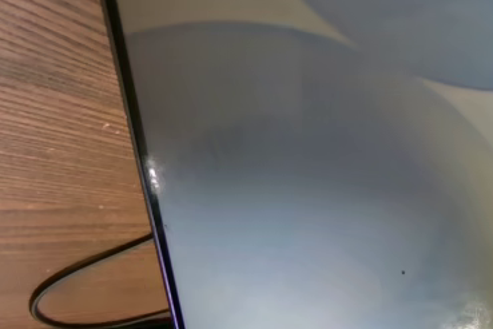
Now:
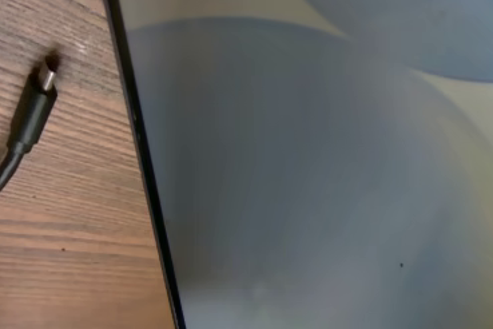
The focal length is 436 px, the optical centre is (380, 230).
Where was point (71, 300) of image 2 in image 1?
hidden
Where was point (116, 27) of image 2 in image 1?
on the gripper
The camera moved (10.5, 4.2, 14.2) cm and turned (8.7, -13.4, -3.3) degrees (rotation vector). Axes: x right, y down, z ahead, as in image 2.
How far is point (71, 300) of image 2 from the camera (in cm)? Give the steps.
Same point in image 1: hidden, so can't triangulate
Depth ~ 25.5 cm
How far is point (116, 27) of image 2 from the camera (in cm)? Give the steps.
Same point in image 1: it moves with the camera, so can't triangulate
Depth ~ 6.0 cm
